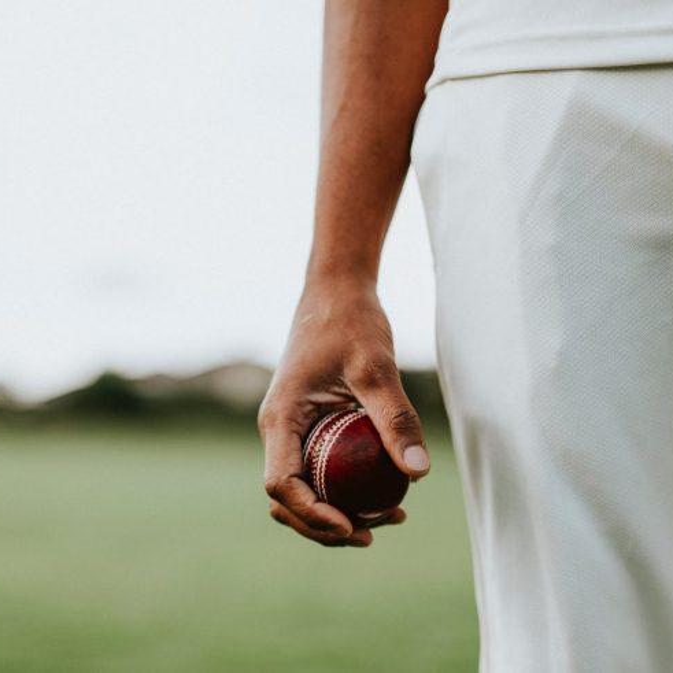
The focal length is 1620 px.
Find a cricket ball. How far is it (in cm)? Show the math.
Position in the image: (352, 466)
Edge pixels: (320, 420), (384, 510)
Span in pixels = √((384 - 320)² + (510 - 420)²) = 110 px
Physical span ≈ 7.0 cm
Distance = focal length × physical span / span in pixels = 1620 × 7.0 / 110 = 103.1 cm
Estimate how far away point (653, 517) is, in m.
0.803
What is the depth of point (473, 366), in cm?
84.3
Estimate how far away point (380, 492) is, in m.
1.046
